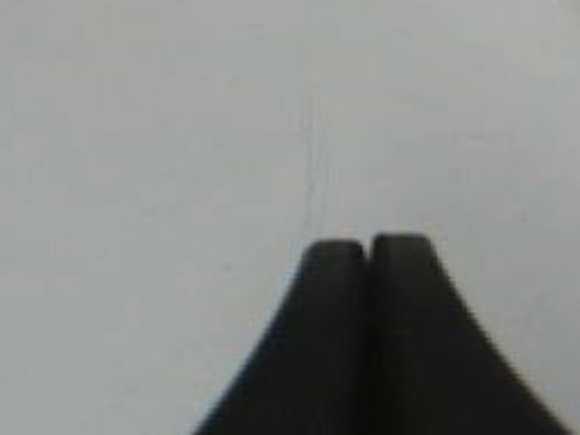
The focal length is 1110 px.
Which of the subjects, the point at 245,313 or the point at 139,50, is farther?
the point at 139,50

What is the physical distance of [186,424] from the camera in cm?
38.3

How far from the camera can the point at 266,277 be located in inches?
16.16

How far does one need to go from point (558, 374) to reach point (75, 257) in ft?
0.584

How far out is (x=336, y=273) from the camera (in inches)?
4.32

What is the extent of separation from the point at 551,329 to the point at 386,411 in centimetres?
30.1

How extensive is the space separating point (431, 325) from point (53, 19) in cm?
42.8

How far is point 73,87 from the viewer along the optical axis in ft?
1.553

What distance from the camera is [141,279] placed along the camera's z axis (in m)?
0.417

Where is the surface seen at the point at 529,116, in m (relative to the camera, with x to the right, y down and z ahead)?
(0.095, -0.039, 0.439)

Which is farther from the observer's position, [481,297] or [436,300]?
[481,297]

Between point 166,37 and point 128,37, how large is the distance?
0.056 feet

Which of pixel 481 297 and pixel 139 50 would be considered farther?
pixel 139 50

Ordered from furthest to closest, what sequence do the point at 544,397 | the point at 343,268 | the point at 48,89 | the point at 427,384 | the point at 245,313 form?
1. the point at 48,89
2. the point at 245,313
3. the point at 544,397
4. the point at 343,268
5. the point at 427,384

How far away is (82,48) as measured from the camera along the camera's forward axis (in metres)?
0.486

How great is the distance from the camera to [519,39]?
46.2 cm

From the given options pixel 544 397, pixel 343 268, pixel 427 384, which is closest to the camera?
pixel 427 384

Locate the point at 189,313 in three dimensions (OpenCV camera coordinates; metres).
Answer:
(-0.035, 0.033, 0.407)

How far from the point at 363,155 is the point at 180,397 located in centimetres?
11.5

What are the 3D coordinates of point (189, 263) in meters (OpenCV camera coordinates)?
(-0.036, 0.016, 0.418)

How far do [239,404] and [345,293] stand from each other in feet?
0.063

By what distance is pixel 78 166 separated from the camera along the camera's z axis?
17.70 inches

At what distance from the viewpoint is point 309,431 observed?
85 mm
